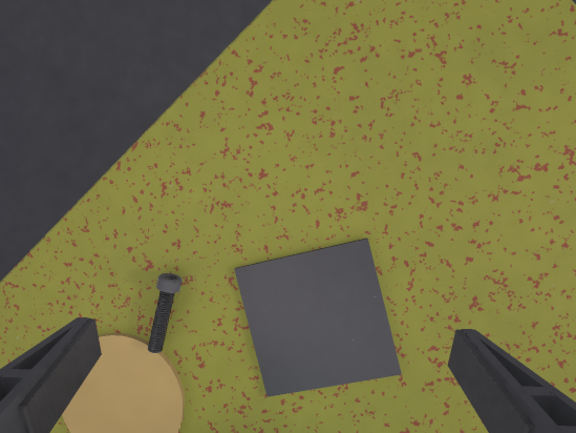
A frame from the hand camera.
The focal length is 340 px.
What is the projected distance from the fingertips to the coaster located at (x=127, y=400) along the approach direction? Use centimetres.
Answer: About 9.1cm, forward only.
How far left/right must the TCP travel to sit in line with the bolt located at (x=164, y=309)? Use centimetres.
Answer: 7.2cm left, roughly.
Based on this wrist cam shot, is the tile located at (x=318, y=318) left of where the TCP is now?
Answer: Nope.
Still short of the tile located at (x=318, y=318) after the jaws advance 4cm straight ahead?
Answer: Yep.
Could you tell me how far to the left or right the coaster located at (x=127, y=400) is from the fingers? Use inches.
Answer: Approximately 4.0in left.
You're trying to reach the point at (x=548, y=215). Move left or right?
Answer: I'm going with right.
